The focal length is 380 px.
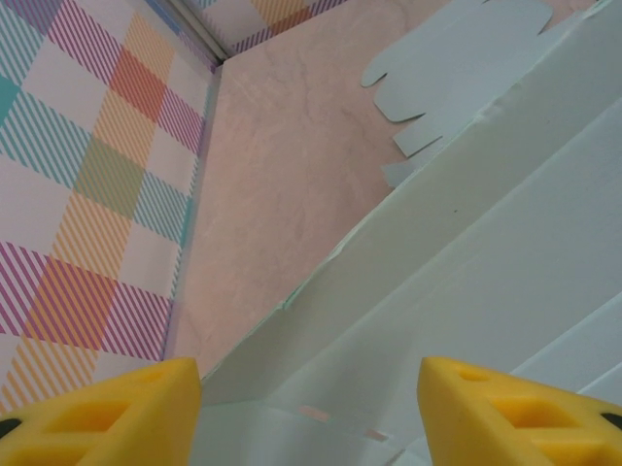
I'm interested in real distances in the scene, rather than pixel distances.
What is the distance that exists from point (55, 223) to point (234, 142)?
0.287 metres

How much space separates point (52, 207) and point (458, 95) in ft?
1.595

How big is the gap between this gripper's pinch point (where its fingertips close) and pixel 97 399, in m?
0.046

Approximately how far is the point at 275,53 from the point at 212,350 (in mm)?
505

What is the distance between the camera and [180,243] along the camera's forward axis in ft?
1.948

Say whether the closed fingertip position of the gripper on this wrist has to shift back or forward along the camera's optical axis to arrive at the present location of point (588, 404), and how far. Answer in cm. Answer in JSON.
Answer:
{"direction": "back", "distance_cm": 2.6}

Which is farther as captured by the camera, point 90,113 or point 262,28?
point 262,28

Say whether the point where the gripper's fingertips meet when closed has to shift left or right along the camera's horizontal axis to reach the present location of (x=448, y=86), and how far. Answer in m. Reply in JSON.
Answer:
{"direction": "right", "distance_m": 0.171}

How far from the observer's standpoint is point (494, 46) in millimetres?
446

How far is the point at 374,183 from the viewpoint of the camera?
0.451 meters

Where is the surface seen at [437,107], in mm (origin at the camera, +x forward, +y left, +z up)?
(450, -157, 150)

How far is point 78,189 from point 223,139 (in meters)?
0.245

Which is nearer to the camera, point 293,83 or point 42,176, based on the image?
point 42,176

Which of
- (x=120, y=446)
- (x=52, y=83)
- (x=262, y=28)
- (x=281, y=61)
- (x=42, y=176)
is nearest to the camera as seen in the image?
(x=120, y=446)

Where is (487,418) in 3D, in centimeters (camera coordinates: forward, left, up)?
(6.3, -3.0, -3.1)

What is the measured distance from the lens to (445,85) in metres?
0.457

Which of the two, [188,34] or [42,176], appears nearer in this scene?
[42,176]

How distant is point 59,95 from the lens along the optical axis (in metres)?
0.470

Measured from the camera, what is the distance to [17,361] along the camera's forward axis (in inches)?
14.62

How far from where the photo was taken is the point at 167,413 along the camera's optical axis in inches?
2.93

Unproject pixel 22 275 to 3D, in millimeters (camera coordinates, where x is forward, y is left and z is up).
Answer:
(392, 293, -43)

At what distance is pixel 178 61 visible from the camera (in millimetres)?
686

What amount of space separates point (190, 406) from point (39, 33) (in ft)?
1.843

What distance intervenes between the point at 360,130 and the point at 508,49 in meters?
0.191

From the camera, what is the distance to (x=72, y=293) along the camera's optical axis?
0.433 metres

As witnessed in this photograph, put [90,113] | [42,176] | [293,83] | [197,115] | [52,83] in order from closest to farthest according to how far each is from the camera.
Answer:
[42,176] → [52,83] → [90,113] → [293,83] → [197,115]

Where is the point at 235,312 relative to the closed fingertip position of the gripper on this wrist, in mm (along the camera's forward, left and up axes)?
(380, 87, -61)
